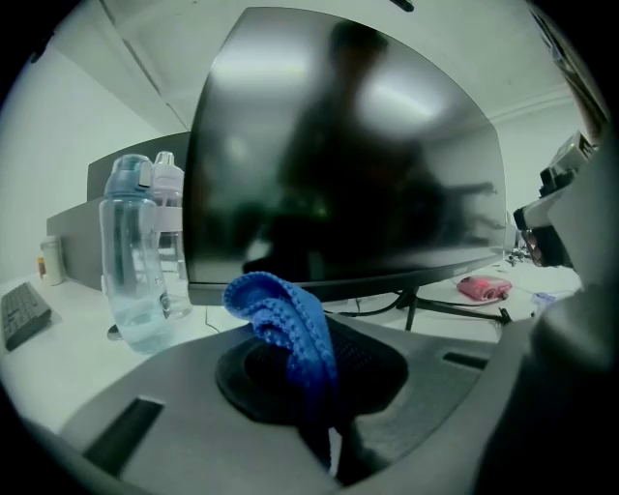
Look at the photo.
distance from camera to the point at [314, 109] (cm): 11
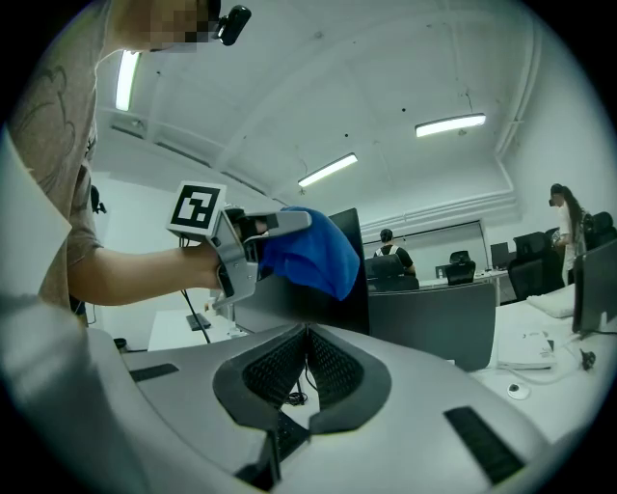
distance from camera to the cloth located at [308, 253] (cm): 21
